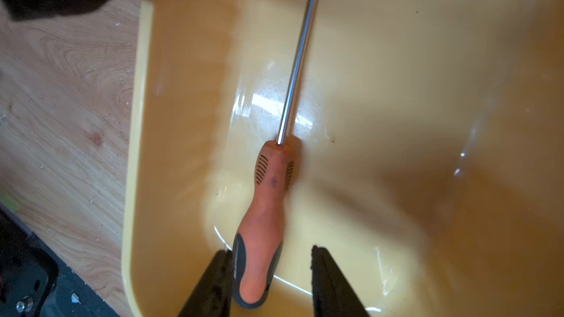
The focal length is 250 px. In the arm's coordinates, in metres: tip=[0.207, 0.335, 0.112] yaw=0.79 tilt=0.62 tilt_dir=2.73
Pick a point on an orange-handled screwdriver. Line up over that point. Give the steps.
Orange-handled screwdriver: at (269, 205)
Going straight down, the gripper lands at: (299, 221)
Gap right in the picture ≈ -0.015 m
Gap up in the picture ≈ 0.012 m
Picture right, in the arm's axes = (cos(yaw), sin(yaw)) = (cos(0.79), sin(0.79)) = (0.704, 0.710)
Picture up, in the arm's axes = (-sin(yaw), cos(yaw)) = (-0.710, 0.704)
Move = gap right · picture right + gap up · picture up = -0.015 · (0.704, 0.710) + 0.012 · (-0.710, 0.704) = (-0.019, -0.002) m
New position = tip + move = (0.207, 0.335) + (-0.019, -0.002) = (0.188, 0.333) m
Distance to move = √((-0.019)² + (-0.002)²) = 0.019 m
Lined up before moving (within 0.02 m)? 0.019 < 0.02, so yes
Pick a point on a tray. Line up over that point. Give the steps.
Tray: at (402, 62)
Going straight down, the gripper lands at: (299, 221)
Gap right in the picture ≈ 0.058 m
Gap up in the picture ≈ 0.083 m
Picture right, in the arm's axes = (cos(yaw), sin(yaw)) = (cos(0.79), sin(0.79)) = (0.704, 0.710)
Picture up, in the arm's axes = (-sin(yaw), cos(yaw)) = (-0.710, 0.704)
Move = gap right · picture right + gap up · picture up = 0.058 · (0.704, 0.710) + 0.083 · (-0.710, 0.704) = (-0.018, 0.100) m
New position = tip + move = (0.207, 0.335) + (-0.018, 0.100) = (0.189, 0.435) m
Distance to move = √((-0.018)² + 0.100²) = 0.102 m
Lined up before moving (within 0.02 m)? 0.102 ≥ 0.02, so no
